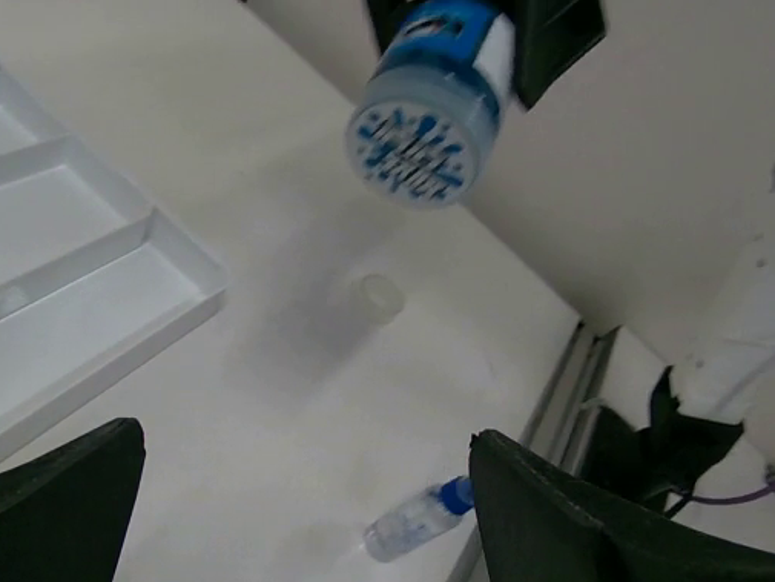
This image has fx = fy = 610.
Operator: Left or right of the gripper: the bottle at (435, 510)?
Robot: Right, I think.
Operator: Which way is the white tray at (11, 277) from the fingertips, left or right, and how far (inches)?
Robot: I'd say 8.1 inches to the left.
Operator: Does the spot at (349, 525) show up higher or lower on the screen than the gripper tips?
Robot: The spot at (349, 525) is lower in the camera image.
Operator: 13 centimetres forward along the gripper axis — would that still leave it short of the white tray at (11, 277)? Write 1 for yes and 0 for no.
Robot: 1
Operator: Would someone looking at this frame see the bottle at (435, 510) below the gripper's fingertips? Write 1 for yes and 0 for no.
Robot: 1.
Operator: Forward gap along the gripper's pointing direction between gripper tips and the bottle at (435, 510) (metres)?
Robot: It's 0.101 metres.
